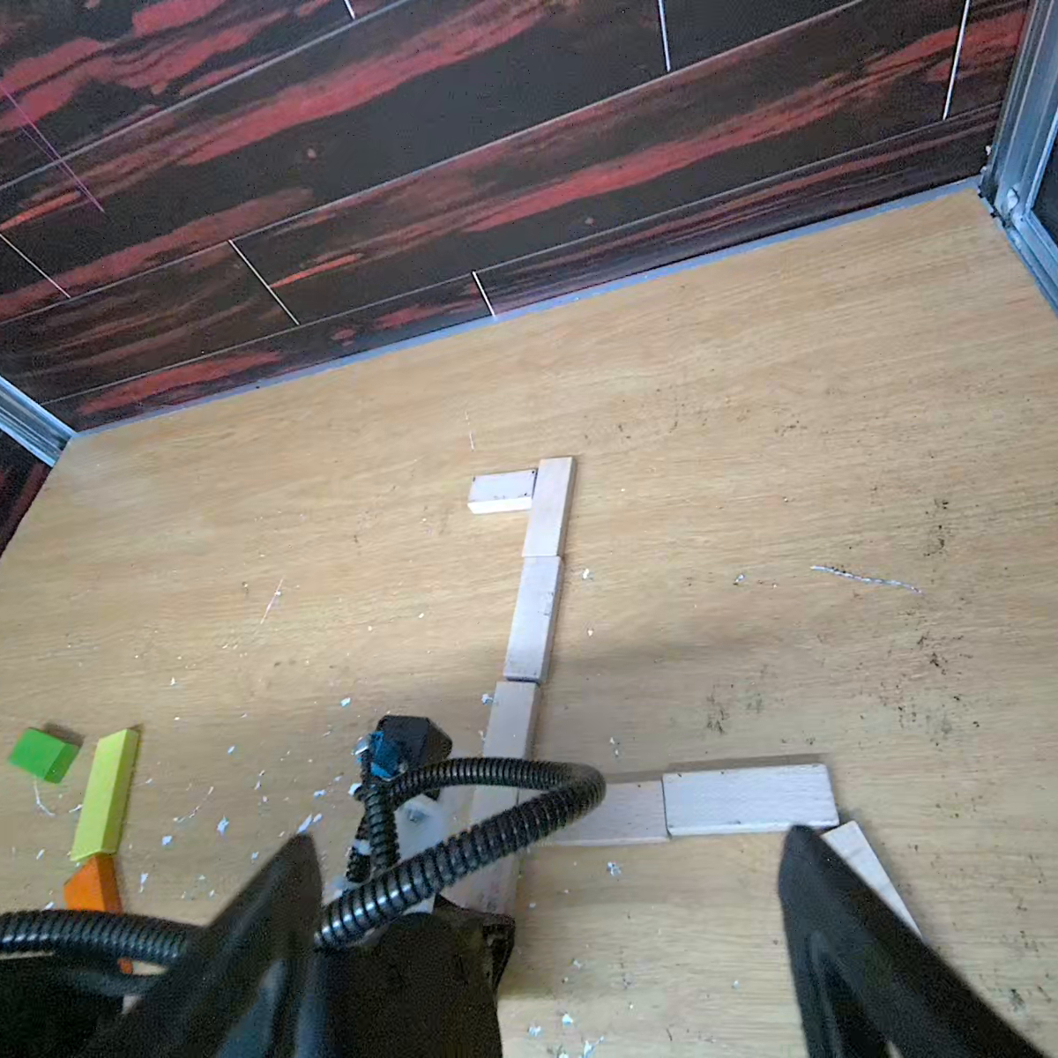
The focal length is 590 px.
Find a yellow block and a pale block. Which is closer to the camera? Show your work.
Yellow block: at (116, 751), depth ≈ 49.1 cm
Pale block: at (781, 795), depth ≈ 32.0 cm
Comparison: 32.0 < 49.1
Closer to the camera: pale block
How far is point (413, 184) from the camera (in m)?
0.553
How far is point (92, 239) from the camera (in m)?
0.607
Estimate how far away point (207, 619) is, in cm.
55.2
